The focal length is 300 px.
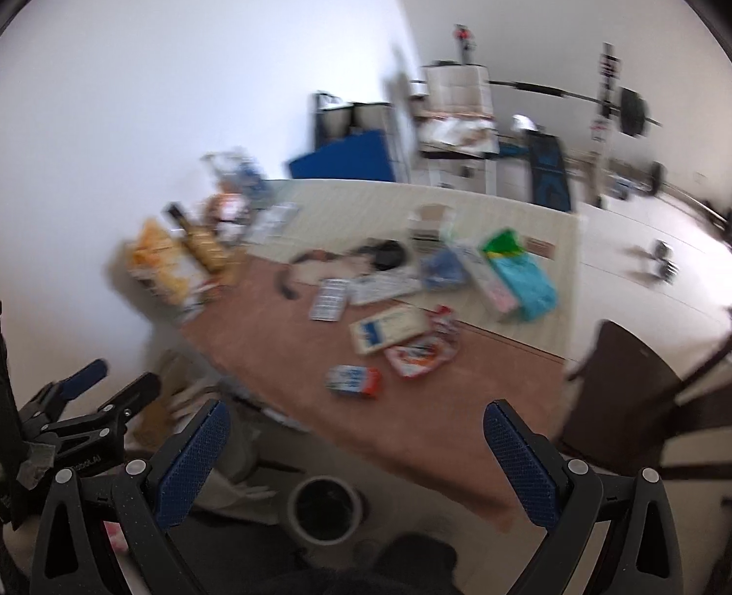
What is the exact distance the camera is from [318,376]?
1.809 feet

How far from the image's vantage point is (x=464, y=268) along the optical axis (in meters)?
0.611

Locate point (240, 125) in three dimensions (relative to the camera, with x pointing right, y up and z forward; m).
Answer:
(-0.466, 0.662, 0.941)

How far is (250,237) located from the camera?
876mm

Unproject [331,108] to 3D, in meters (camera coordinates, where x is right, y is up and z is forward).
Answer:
(-0.146, 0.871, 1.187)

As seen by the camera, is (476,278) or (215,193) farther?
(215,193)

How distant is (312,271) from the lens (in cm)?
72.3

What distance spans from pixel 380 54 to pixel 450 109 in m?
0.574

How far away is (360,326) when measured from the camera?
0.592 metres

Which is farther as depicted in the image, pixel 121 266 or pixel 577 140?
pixel 577 140

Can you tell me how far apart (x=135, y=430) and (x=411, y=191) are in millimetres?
1054

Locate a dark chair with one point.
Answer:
[624,399]

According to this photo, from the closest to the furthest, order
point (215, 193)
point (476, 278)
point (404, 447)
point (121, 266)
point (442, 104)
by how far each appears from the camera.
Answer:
1. point (404, 447)
2. point (476, 278)
3. point (121, 266)
4. point (215, 193)
5. point (442, 104)

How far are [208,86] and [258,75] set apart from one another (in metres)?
0.234

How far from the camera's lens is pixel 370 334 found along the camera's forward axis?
574 mm

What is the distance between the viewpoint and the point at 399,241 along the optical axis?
0.701 metres

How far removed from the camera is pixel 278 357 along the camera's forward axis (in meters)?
0.600

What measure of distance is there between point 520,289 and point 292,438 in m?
1.105
